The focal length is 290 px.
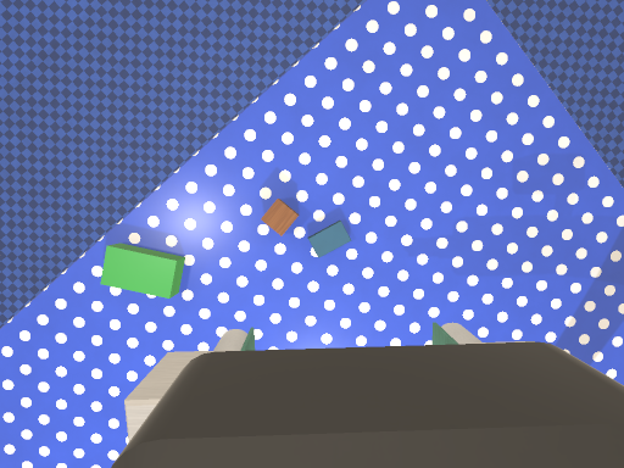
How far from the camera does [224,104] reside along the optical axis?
1.214 meters

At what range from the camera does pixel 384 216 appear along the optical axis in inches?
15.78

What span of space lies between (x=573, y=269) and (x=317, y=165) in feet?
1.301

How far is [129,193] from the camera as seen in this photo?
4.079 ft

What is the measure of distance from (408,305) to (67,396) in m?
0.514

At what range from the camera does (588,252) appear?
0.410m

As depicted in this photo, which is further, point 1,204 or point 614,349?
point 1,204

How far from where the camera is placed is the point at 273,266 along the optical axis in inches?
15.94

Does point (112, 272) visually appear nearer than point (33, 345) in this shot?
Yes

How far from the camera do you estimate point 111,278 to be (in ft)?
1.232

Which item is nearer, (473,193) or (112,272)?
(112,272)

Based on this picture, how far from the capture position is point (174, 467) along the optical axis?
0.129 ft

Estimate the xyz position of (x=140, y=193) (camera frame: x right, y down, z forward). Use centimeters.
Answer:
(-74.2, -17.7, 124.4)

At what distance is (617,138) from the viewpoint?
1.254 metres

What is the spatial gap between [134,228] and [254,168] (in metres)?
0.185

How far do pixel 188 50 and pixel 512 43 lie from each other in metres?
1.234

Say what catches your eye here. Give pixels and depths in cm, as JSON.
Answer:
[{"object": "cube", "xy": [279, 217], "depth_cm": 36.4}, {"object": "block", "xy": [329, 239], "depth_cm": 38.6}]

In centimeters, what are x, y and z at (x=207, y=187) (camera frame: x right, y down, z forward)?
(-14.3, -6.4, 39.3)
